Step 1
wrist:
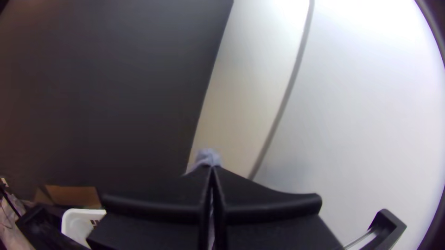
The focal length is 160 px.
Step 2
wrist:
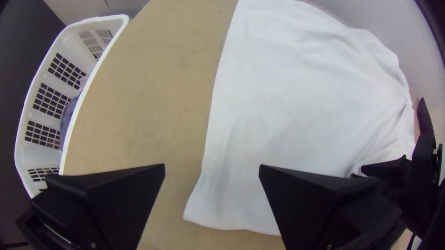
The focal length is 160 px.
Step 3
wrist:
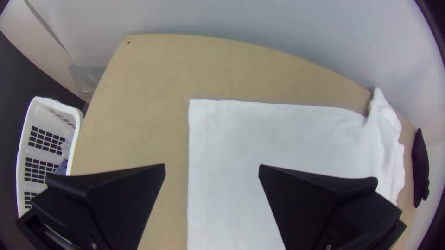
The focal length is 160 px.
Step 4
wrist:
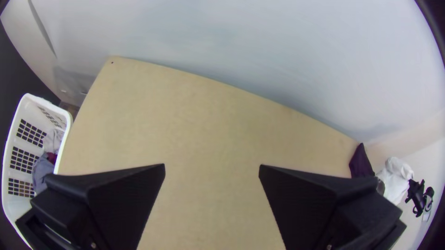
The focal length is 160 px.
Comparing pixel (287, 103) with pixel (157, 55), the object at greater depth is pixel (287, 103).
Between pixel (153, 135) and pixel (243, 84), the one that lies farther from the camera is pixel (243, 84).
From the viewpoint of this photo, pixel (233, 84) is 47.5 centimetres away.
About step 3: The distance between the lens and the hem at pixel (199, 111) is 24.4 centimetres.
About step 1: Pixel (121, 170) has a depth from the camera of 99.7 centimetres.
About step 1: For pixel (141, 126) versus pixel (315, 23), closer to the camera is pixel (315, 23).
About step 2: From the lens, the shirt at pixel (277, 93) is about 20.9 centimetres away.
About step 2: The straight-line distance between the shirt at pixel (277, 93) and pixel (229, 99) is 7.0 centimetres.
